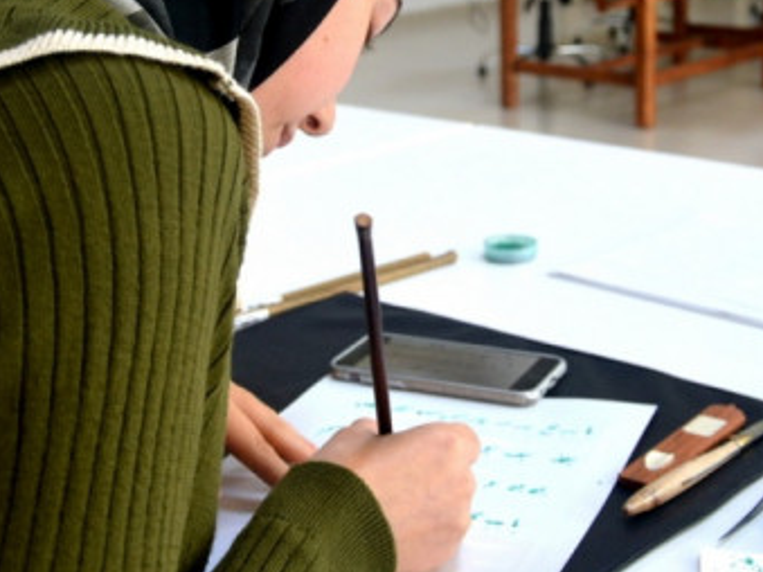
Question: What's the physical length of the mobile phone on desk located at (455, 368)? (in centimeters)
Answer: 13.6 centimeters

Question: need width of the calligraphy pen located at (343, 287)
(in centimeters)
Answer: 1.1 centimeters

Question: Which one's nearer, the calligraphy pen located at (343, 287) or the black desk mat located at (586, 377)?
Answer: The black desk mat

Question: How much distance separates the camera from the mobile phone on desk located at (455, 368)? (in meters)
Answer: 1.179 meters

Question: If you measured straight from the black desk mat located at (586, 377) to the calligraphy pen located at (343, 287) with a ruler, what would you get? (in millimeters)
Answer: 241 millimeters

